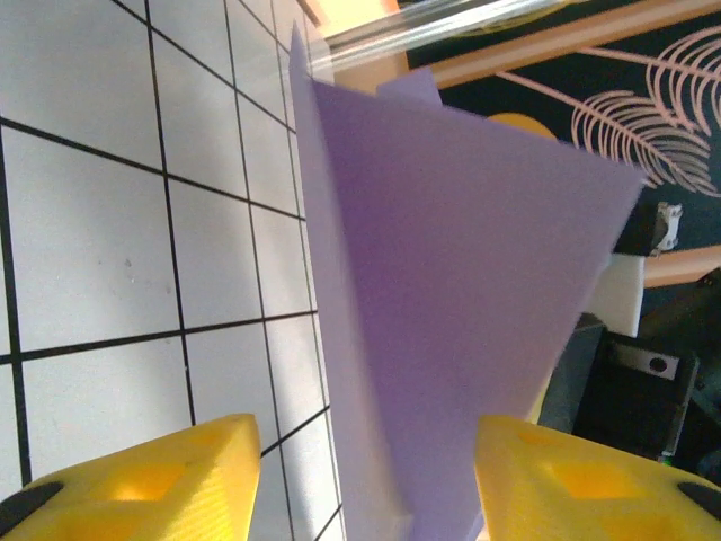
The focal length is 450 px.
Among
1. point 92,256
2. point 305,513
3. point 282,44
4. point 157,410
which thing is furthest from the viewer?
point 282,44

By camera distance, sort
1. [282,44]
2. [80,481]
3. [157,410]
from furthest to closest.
[282,44] → [157,410] → [80,481]

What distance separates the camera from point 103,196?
23.1cm

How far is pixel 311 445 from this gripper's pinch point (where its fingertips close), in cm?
34.7

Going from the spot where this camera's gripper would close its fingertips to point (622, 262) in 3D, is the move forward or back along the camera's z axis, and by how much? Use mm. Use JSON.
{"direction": "forward", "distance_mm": 106}

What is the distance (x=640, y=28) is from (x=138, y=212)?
70.7 centimetres

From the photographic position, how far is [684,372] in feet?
0.570

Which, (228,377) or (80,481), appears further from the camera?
(228,377)

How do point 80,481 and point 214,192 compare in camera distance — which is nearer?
point 80,481

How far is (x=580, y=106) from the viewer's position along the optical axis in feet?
2.113

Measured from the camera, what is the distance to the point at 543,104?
660 mm

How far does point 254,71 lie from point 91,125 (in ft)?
0.740

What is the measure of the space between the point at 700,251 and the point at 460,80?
0.418 metres

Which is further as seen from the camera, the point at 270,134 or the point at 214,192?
the point at 270,134

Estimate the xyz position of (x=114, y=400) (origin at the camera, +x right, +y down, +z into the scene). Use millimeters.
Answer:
(-121, 63, 219)

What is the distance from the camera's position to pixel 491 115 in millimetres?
680

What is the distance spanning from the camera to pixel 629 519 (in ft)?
0.193

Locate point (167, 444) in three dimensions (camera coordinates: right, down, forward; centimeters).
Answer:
(-3.3, 2.9, 7.6)

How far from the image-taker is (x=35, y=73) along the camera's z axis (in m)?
0.205

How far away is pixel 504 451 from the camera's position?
7.7cm

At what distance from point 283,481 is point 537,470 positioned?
1.093 feet

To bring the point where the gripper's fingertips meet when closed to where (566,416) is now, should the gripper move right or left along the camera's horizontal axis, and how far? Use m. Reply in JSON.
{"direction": "right", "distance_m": 0.077}

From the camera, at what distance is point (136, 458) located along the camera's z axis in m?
0.072

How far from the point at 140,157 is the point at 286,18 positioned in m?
0.353

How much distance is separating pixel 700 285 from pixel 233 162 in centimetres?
32.6

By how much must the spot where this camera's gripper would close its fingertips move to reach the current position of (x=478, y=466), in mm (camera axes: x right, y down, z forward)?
(23, 6, -2)

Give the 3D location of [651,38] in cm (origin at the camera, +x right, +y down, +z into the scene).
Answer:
(40.9, -32.7, 61.6)
